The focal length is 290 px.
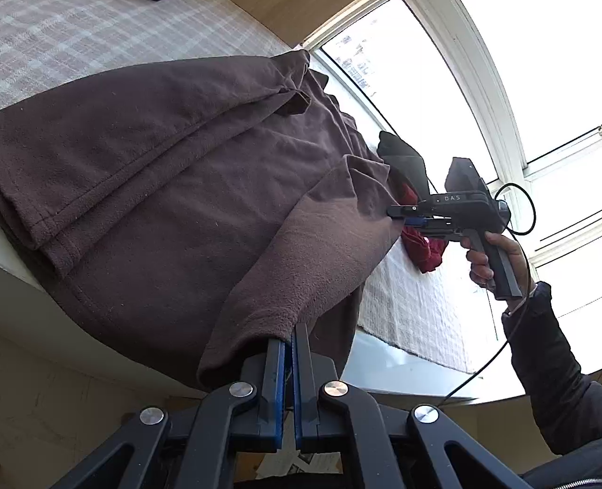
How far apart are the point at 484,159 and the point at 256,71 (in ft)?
3.312

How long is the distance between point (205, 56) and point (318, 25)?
0.384m

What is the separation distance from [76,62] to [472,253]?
48.3cm

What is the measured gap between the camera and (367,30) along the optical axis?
62.8cm

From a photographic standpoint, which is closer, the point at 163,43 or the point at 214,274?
the point at 214,274

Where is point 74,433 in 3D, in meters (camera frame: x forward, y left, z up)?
(0.525, 0.680, -0.568)

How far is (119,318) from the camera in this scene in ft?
0.440

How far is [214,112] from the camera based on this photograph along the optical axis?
0.756 ft

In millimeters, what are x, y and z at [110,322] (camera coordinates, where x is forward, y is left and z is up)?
(129, 104, -42)

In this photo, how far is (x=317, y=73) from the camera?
0.525m

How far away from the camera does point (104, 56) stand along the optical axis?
17.8cm

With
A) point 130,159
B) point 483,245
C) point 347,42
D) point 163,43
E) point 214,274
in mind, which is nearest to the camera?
point 130,159

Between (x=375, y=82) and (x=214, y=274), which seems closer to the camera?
(x=214, y=274)

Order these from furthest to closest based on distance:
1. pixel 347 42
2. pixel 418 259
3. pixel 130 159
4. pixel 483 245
pixel 347 42 > pixel 418 259 > pixel 483 245 > pixel 130 159

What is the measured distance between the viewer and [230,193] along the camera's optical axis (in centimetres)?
23.4

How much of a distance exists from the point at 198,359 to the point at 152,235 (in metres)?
0.085

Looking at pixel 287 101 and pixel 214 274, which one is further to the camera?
pixel 287 101

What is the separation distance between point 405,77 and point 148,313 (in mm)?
908

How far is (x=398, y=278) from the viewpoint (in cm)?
45.5

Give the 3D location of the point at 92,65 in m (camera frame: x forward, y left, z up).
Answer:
(0.166, 0.179, 0.160)

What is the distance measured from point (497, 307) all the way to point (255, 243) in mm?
1693

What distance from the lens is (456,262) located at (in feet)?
3.128

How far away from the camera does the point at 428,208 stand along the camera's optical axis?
0.356 m
